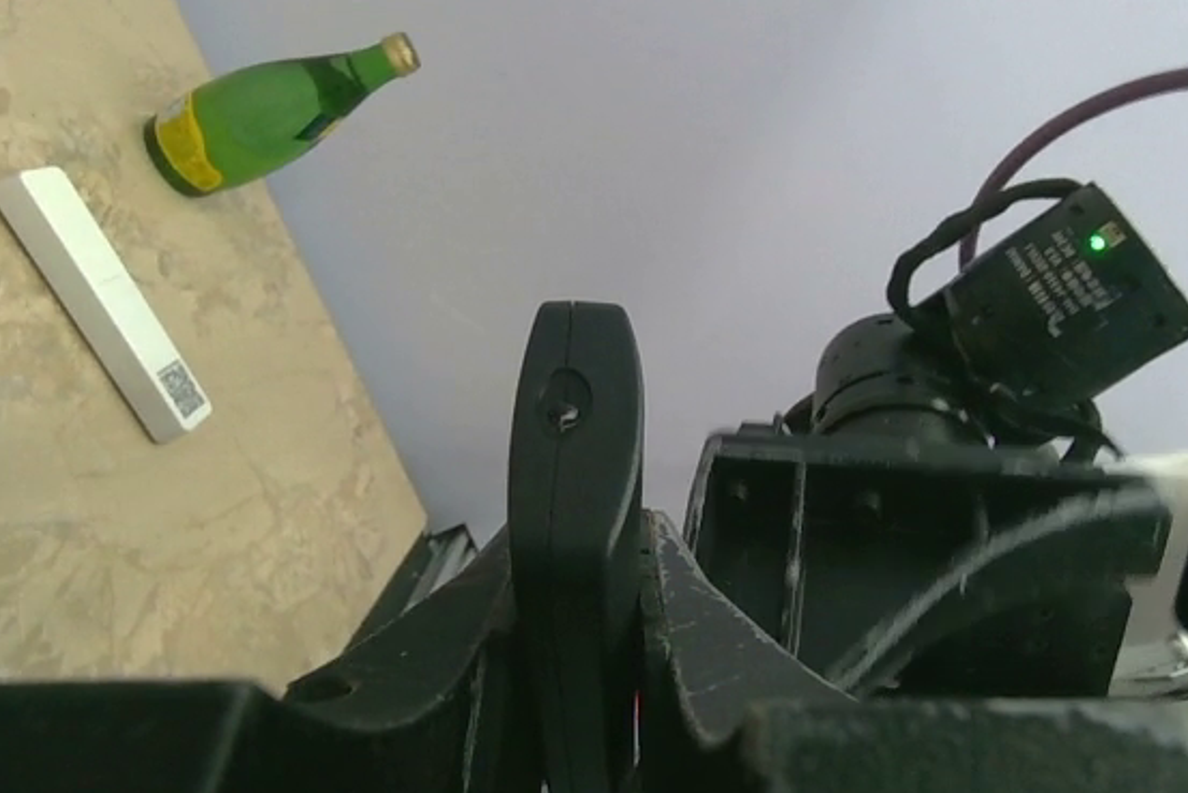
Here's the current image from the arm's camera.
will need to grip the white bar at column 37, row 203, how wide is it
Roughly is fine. 4 cm
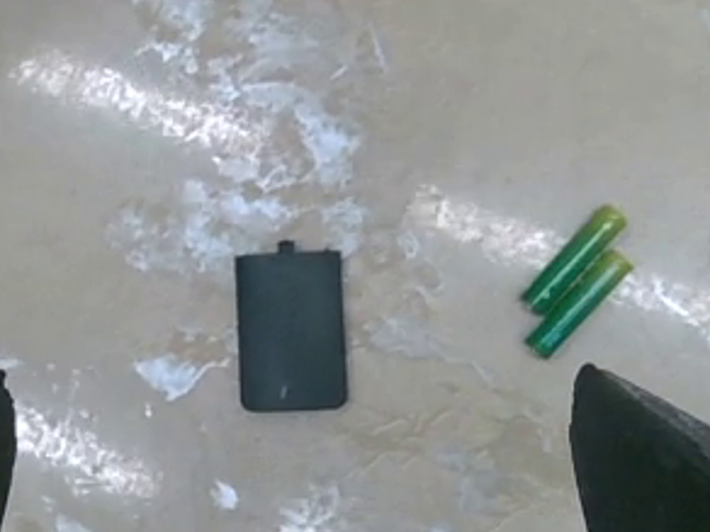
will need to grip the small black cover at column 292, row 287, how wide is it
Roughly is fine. 4 cm
